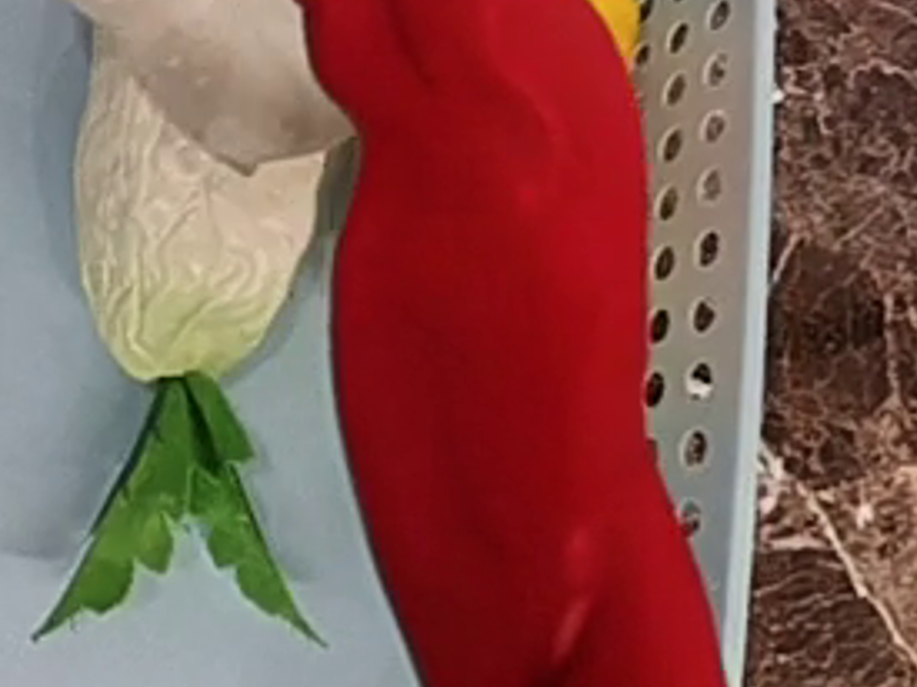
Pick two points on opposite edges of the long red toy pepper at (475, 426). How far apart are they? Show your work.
Actual size ~ 2.1 cm
Opposite edges: (348, 446), (641, 401)
Apparent size = sqrt((641 - 348)**2 + (446 - 401)**2) = 296 px
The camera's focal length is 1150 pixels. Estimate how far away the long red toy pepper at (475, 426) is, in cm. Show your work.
Depth = focal length * actual size / apparent size = 1150 * 2.1 / 296 = 8.2 cm
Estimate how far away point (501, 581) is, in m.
0.075
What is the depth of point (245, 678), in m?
0.240
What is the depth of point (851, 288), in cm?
37.7
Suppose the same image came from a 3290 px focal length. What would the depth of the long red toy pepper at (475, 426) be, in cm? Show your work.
Depth = focal length * actual size / apparent size = 3290 * 2.1 / 296 = 23.3 cm
